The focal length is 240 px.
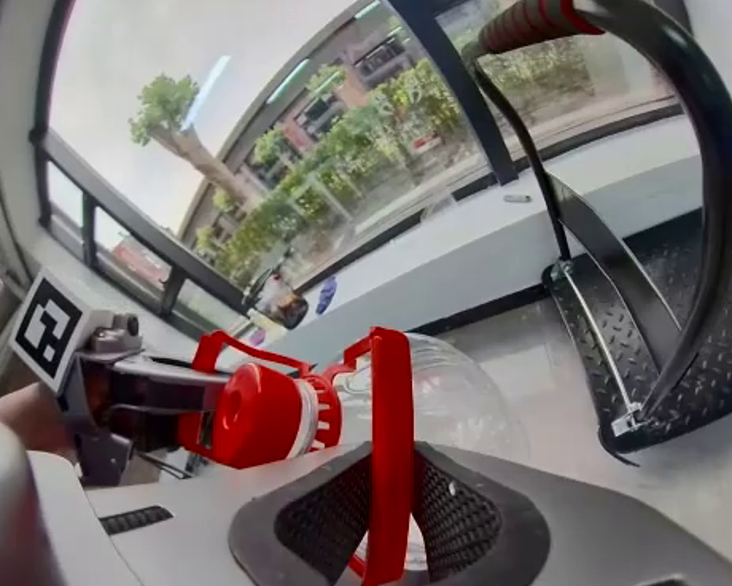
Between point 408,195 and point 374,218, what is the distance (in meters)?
0.20

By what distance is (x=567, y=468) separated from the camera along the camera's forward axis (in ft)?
1.34

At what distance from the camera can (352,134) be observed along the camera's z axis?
36.42 inches

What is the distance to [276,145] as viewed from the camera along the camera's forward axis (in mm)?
995

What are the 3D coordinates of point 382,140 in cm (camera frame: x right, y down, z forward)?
(5.7, -62.5, 92.1)

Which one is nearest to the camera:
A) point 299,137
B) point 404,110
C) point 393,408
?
point 393,408

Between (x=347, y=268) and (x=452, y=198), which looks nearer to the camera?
(x=452, y=198)

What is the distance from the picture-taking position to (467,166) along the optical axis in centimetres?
89.5

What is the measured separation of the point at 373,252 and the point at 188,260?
1164 mm

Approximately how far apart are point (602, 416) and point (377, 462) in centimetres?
60.8

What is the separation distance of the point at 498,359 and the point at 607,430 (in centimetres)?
46.0

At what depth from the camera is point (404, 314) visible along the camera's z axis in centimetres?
97.2

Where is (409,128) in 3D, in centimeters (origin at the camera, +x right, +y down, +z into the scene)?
(15.6, -65.2, 85.9)

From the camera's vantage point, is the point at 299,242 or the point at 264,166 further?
the point at 299,242

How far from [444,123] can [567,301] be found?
767mm

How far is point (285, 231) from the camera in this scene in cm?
131.9

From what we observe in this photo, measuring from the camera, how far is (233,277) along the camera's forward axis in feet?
5.18

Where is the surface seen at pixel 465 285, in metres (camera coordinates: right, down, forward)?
(0.352, -0.031, 0.811)

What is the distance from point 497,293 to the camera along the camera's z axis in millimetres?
808

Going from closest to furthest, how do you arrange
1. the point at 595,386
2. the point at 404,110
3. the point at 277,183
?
the point at 595,386, the point at 404,110, the point at 277,183

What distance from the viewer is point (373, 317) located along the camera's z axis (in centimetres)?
101.7

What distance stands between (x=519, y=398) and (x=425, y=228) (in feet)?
2.34

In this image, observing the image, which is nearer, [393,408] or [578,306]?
[393,408]
